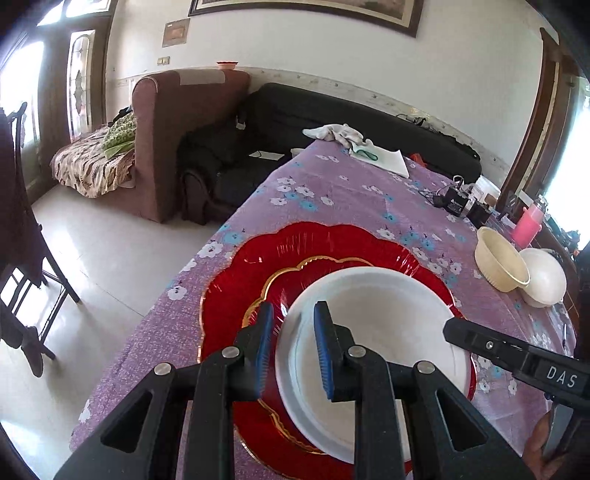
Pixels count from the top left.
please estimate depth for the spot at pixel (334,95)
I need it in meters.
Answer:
About 1.396 meters.
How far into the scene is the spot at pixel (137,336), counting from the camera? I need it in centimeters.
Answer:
About 12.8 centimeters.
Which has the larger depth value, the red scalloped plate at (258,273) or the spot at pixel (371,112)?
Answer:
The spot at pixel (371,112).
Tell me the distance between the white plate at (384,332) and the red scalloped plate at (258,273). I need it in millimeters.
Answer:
About 99 millimeters.
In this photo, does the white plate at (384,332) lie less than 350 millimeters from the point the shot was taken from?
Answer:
Yes.
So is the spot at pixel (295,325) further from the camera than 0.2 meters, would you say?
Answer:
No.
